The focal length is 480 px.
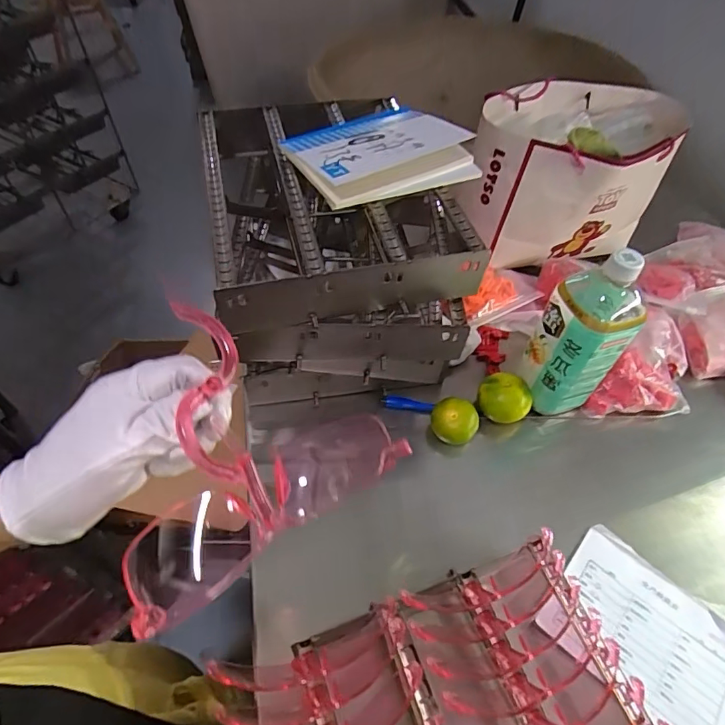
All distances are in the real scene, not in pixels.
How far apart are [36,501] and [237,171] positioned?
532 millimetres

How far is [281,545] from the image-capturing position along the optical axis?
2.327ft

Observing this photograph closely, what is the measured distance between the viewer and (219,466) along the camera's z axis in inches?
8.65

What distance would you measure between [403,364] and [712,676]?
0.406 metres

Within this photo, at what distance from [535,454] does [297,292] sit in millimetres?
431

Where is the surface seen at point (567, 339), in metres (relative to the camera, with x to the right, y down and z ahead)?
(0.215, -0.024, 0.509)

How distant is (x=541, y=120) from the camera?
2.549 feet

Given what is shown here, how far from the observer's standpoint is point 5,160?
192.5 centimetres

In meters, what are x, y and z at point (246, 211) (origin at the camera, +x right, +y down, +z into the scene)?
(-0.124, -0.161, 0.519)

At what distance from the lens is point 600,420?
2.040 feet

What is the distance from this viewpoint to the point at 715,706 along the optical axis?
42.8cm

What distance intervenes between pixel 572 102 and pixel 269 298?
24.93 inches

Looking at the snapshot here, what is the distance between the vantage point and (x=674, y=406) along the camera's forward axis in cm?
60.6

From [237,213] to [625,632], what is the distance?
0.573 meters

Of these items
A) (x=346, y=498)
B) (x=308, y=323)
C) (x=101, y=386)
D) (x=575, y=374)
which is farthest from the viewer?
(x=346, y=498)

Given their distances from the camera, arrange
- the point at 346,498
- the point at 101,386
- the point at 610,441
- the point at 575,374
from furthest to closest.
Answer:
the point at 346,498 → the point at 610,441 → the point at 575,374 → the point at 101,386

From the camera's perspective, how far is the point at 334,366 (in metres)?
0.532

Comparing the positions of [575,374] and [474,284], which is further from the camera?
[575,374]

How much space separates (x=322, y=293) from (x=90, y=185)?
2223 mm

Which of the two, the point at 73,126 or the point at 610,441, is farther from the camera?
the point at 73,126

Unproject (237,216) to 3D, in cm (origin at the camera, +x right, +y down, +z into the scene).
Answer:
(-13.5, -15.8, 52.4)

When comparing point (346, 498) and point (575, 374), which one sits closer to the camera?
point (575, 374)

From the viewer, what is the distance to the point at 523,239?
712mm
